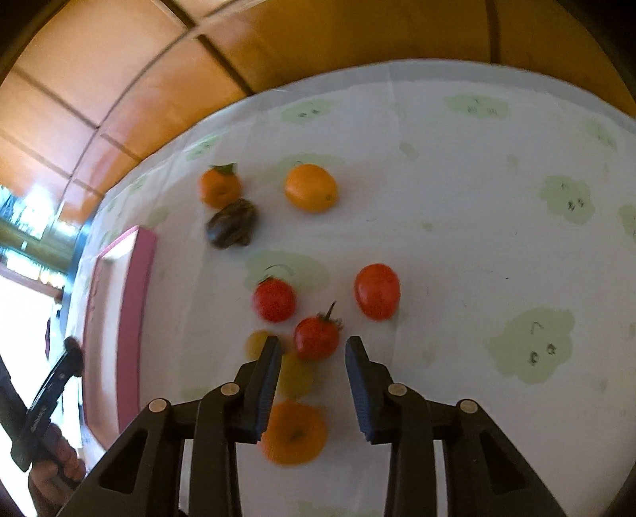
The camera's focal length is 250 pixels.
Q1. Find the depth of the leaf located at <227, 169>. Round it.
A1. 19 cm.

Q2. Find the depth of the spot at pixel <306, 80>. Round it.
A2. 25 cm.

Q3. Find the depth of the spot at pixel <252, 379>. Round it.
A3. 8 cm.

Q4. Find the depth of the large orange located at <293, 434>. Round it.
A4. 11 cm.

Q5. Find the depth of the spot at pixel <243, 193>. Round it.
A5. 22 cm.

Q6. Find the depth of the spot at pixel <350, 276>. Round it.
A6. 15 cm.

